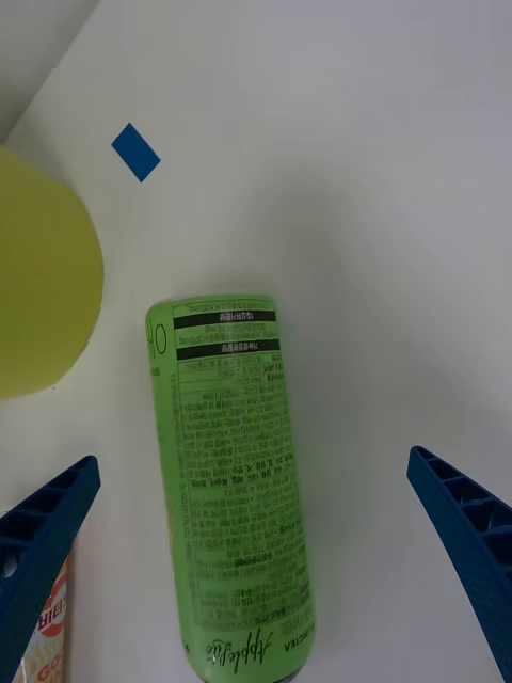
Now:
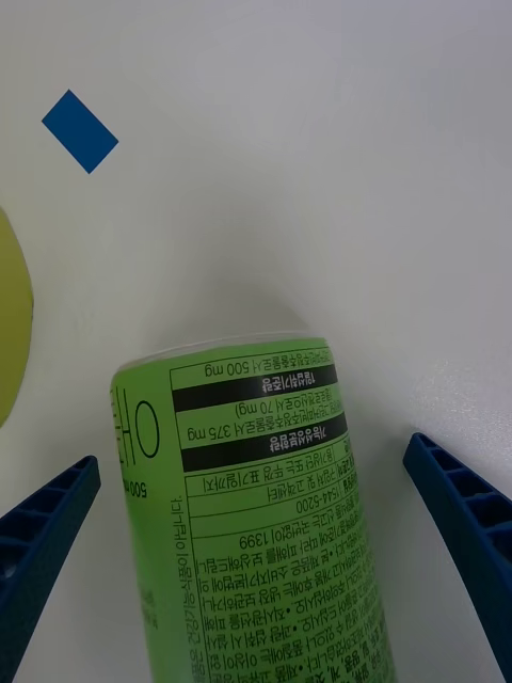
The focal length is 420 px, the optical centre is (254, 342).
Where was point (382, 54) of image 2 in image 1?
[337, 99]
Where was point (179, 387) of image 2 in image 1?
[176, 317]
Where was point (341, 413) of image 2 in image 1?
[274, 339]
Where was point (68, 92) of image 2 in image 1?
[129, 124]
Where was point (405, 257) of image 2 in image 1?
[342, 244]
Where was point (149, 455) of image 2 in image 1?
[161, 352]
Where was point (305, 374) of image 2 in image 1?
[247, 313]
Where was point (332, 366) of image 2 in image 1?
[270, 312]
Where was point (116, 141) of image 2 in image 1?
[159, 159]
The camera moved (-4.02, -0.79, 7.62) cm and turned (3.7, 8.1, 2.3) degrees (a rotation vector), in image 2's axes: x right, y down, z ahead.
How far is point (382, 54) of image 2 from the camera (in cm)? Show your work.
Same point in image 1: (337, 99)
Lens distortion: small
With the camera's turn undone = (337, 99) rotated by (-3.7, -8.1, -2.3) degrees = (266, 136)
Disparity in x = 266 - 382 = -116 px
Pixels from centre = 266 - 254 = 12 px
Depth = (focal length · move right - pixels from centre · move ahead) / disparity = (420 · (-4.02) - 12 · 7.62) / (-116) = (-1688.4 - 91.44) / (-116) = -1779.84 / (-116) = 15.3 cm
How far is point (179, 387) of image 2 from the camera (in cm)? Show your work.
Same point in image 1: (176, 317)
Lens distortion: small
With the camera's turn undone = (176, 317) rotated by (-3.7, -8.1, -2.3) degrees = (112, 348)
Disparity in x = 112 - 179 = -67 px
Pixels from centre = 112 - 254 = -142 px
Depth = (focal length · move right - pixels from centre · move ahead) / disparity = (420 · (-4.02) - (-142) · 7.62) / (-67) = (-1688.4 - (-1082.04)) / (-67) = -606.36 / (-67) = 9.1 cm
